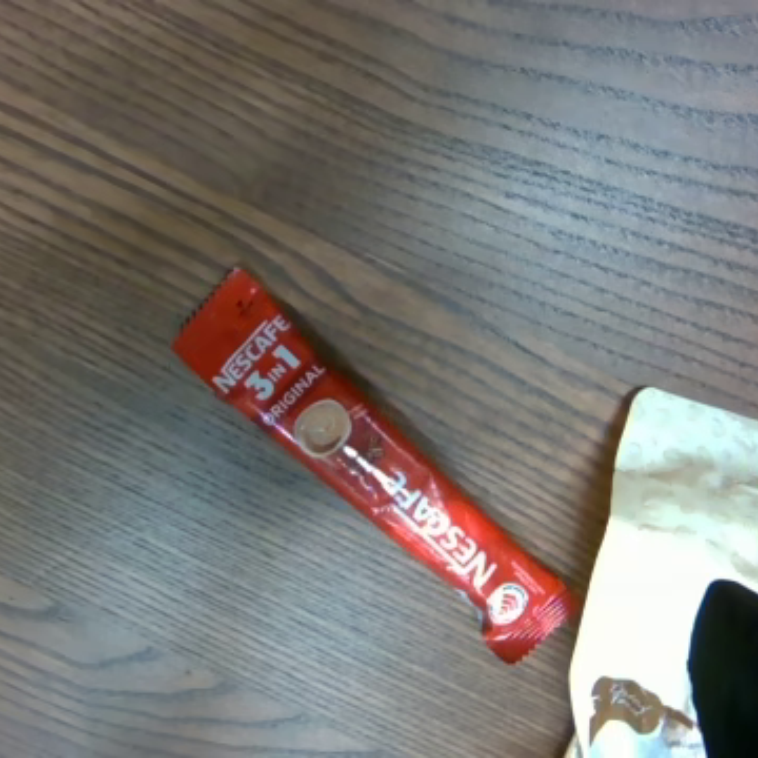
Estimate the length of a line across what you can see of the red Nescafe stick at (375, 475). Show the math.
Physical size ≈ 15.6 cm
Endpoints: (202, 304), (542, 639)
Apparent size = √((542 − 202)² + (639 − 304)²) = 477 px
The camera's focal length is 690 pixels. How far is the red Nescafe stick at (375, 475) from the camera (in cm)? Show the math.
Depth = focal length × physical size ÷ apparent size = 690 × 15.6 ÷ 477 = 22.6 cm
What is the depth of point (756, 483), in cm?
20.9
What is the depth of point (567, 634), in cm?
23.6
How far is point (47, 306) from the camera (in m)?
0.220
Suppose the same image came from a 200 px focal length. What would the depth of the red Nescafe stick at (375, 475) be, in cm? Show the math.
Depth = focal length × physical size ÷ apparent size = 200 × 15.6 ÷ 477 = 6.5 cm
